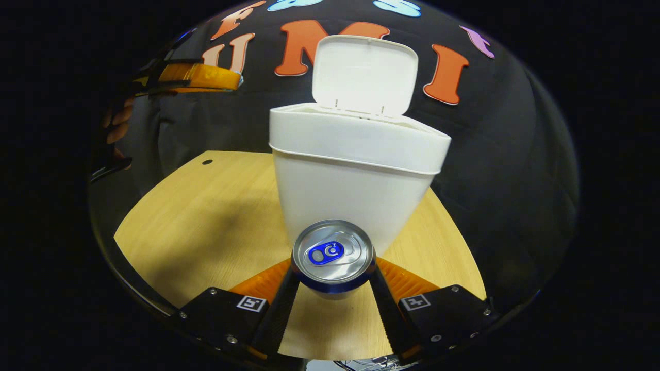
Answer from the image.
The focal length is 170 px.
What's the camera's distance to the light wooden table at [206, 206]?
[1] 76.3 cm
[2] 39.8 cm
2
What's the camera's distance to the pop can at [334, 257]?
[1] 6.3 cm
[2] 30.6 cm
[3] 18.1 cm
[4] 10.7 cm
4
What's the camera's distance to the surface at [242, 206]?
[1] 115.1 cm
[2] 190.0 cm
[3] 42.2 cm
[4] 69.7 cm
3
